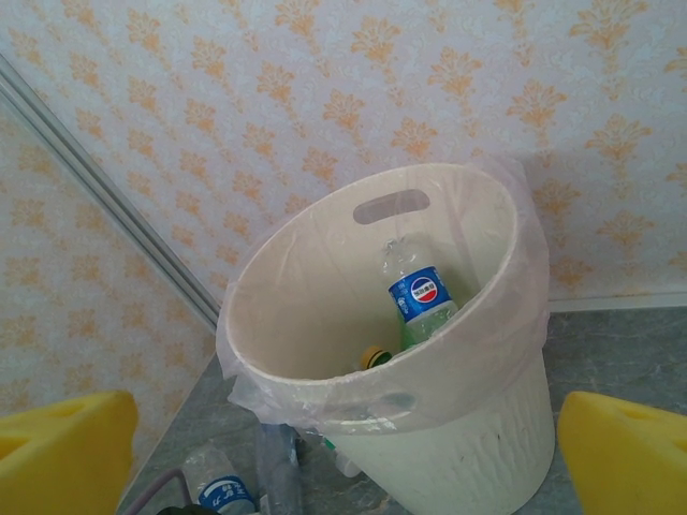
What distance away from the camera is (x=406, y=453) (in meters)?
0.319

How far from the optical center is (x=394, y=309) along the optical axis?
0.537 m

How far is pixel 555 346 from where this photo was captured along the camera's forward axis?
54.3 cm

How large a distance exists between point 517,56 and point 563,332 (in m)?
0.350

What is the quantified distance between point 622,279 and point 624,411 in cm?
57.2

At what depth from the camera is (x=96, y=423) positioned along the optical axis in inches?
3.08

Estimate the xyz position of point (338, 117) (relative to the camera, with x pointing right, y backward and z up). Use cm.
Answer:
(-1.2, -53.7, 17.5)

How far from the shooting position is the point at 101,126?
67.8 cm

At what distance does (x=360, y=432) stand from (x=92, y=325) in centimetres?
63.3

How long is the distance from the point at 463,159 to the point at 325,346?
11.15 inches

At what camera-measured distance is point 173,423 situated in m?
0.753

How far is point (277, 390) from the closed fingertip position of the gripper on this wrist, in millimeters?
204

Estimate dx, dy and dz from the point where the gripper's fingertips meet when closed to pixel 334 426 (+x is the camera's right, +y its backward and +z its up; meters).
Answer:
(-0.010, -0.200, -0.086)

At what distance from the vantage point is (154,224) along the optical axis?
32.17 inches

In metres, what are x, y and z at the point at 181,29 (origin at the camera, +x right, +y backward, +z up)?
(-0.208, -0.522, 0.282)

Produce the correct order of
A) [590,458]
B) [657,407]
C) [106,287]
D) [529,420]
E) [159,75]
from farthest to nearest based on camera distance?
1. [106,287]
2. [159,75]
3. [657,407]
4. [529,420]
5. [590,458]

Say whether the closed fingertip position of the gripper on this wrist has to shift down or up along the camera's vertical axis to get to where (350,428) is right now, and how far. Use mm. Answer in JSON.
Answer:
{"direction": "down", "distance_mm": 87}

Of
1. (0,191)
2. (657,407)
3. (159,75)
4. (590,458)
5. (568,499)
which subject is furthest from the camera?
(0,191)

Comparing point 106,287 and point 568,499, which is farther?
point 106,287

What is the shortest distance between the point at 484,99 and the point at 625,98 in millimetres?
137

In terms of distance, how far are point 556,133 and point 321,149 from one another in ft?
0.959

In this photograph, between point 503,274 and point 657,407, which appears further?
point 657,407

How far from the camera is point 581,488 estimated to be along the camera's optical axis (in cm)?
8.6

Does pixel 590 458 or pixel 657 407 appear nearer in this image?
pixel 590 458

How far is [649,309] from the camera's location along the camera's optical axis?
52.5 centimetres

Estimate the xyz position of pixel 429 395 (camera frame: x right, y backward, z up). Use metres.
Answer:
(0.052, -0.268, -0.090)

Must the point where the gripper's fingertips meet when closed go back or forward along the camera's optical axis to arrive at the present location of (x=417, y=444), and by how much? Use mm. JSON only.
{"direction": "forward", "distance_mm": 215}
